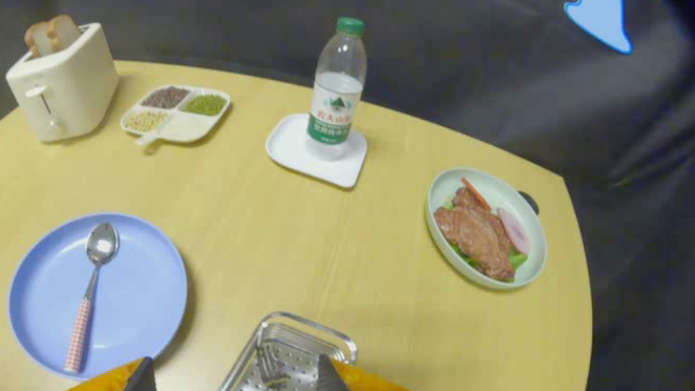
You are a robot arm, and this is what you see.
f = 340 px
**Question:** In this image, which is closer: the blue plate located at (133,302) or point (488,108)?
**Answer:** The blue plate located at (133,302) is nearer.

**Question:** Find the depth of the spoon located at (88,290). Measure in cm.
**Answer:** About 26.7 cm.

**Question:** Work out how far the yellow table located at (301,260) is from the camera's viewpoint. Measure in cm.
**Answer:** The depth is 37.0 cm.

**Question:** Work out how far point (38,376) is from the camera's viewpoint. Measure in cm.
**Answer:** Its depth is about 19.1 cm.

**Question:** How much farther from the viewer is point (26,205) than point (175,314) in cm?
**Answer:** Point (26,205) is 5.3 cm farther back.

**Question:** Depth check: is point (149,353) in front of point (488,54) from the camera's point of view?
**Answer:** Yes.

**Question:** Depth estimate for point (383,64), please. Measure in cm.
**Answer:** 62.1 cm, roughly.

